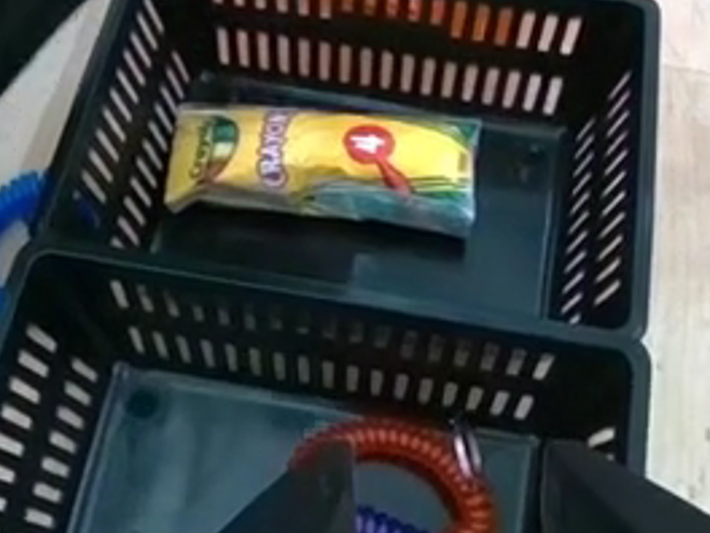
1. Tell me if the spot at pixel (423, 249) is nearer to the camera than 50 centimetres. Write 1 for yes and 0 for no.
1
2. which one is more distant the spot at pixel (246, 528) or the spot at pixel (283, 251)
the spot at pixel (283, 251)
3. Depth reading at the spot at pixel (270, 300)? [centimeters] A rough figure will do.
21 centimetres
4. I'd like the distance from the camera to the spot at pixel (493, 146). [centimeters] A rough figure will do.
29 centimetres
